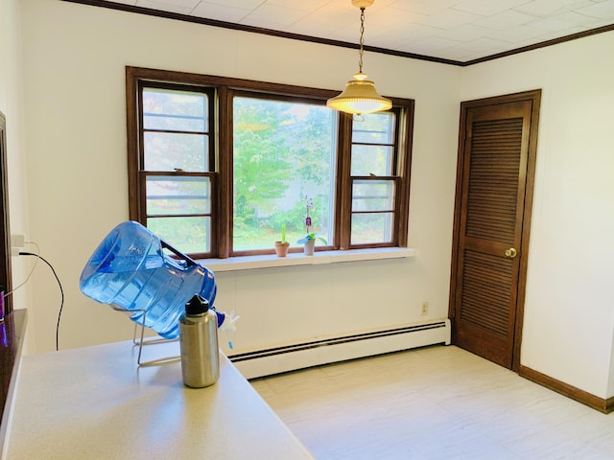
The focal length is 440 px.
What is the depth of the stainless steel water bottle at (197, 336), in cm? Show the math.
Opposite edges: (197, 294), (201, 388)
Physical size ≈ 28.9 cm
Size in pixels = √((201 − 197)² + (388 − 294)²) = 94 px
Distance from the camera = focal length × physical size / size in pixels = 440 × 28.9 / 94 = 135.3 cm
